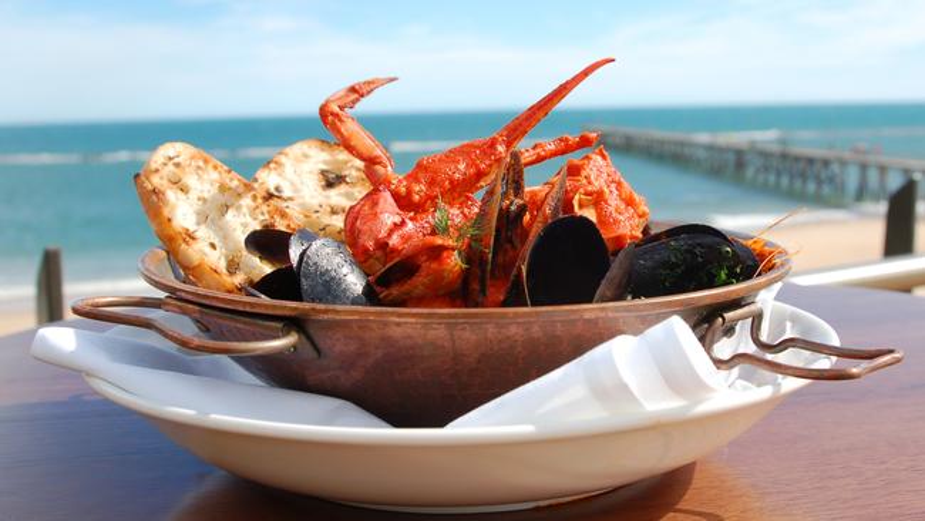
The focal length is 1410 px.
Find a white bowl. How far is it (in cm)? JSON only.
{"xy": [474, 451], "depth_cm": 53.9}
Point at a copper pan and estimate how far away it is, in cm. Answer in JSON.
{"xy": [431, 340], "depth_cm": 56.1}
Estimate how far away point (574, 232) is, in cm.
61.0
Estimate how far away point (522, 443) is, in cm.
53.5
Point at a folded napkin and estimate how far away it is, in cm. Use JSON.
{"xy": [527, 404], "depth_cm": 54.9}
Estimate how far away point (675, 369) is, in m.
0.543
